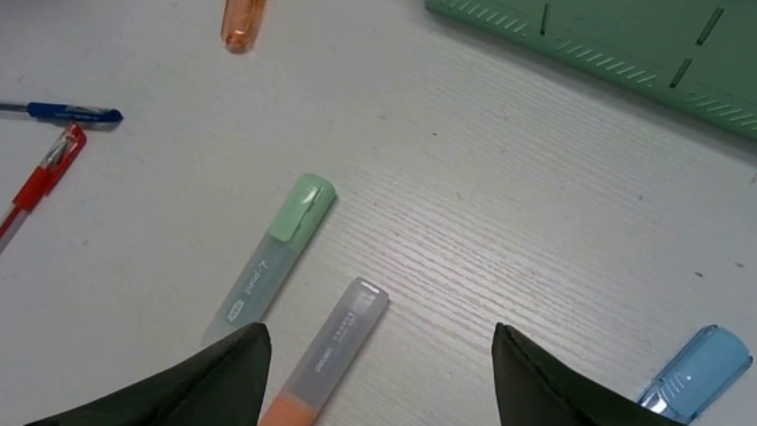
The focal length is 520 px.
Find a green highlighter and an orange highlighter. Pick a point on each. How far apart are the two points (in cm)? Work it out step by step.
Green highlighter: pixel (311, 198), depth ≈ 30.1 cm
Orange highlighter: pixel (287, 421), depth ≈ 27.0 cm
Offset across the image ≈ 12.0 cm
Depth offset = 30.1 − 27.0 = 3.1 cm
Distance = √(offset across the image² + depth offset²) = √(12.0² + 3.1²) = 12.4 cm
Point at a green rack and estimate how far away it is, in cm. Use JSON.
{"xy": [717, 34], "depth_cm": 24.6}
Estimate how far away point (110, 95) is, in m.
0.355
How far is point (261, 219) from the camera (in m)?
0.318
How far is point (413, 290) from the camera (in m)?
0.295
